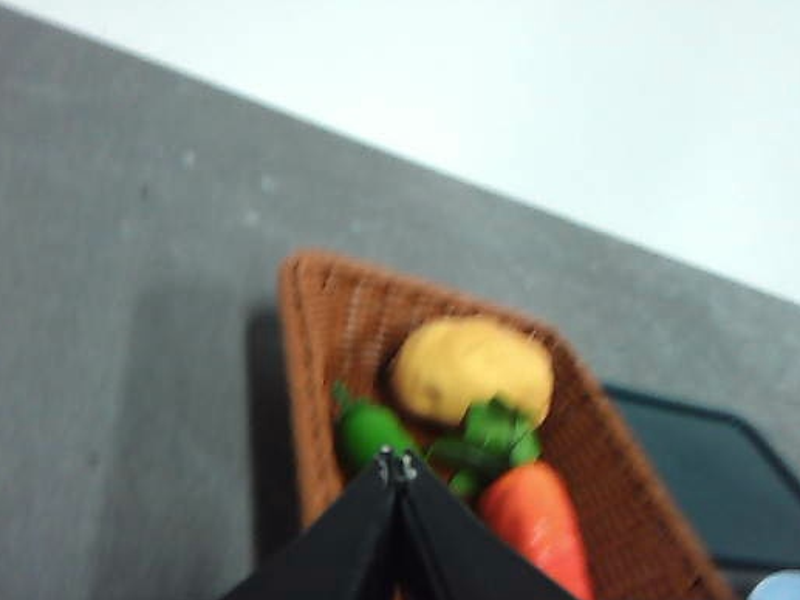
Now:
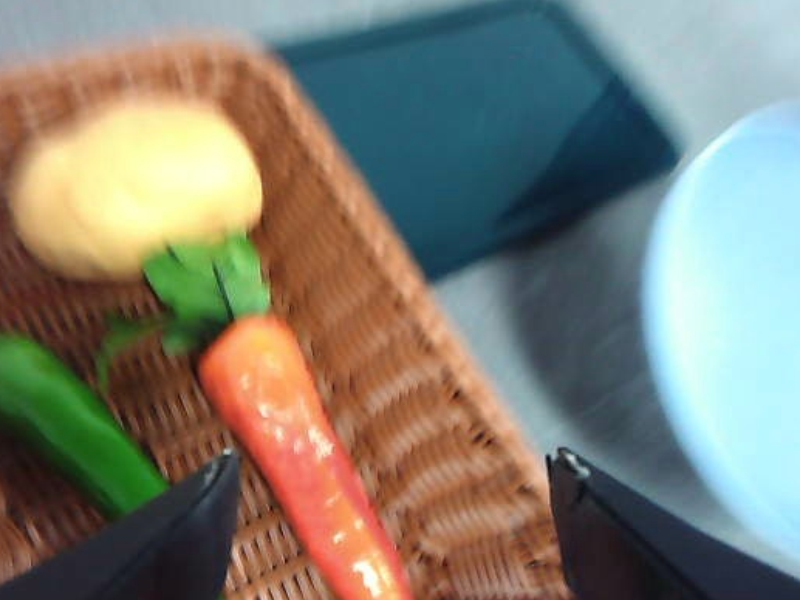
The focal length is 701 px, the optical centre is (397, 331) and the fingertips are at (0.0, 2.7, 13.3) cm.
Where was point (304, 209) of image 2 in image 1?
[572, 432]
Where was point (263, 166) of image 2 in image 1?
[553, 396]
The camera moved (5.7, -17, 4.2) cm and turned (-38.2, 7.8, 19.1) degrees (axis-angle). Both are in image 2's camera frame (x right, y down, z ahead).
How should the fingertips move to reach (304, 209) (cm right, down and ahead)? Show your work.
Same point in image 1: (572, 432)
Lens distortion: small
Corrected for the turn = (572, 432) rotated by (38.2, -7.8, -19.1) degrees = (431, -121)
Shift in y = -121 - 209 = -330 px
Pixels from centre = -121 - 331 = -452 px
Depth = (focal length × move down - pixels from centre × move ahead) / shift = (701 × (-17) - (-452) × 4.2) / (-330) = (-11917 - (-1898.4)) / (-330) = -10018.6 / (-330) = 30.4 cm
Right of the camera = (x - centre x) × depth / focal length = (304 - 397) × 30.4 / 701 = -4.0 cm
Down from the camera = (y - centre y) × depth / focal length = (209 - 331) × 30.4 / 701 = -5.3 cm
From the fingertips = (right, down, depth) - fingertips = (-4.0, -5.3, 30.4) - (0.0, 2.7, 13.3) = (-4.0, -8.0, 17.1) cm
Between the fingers? no
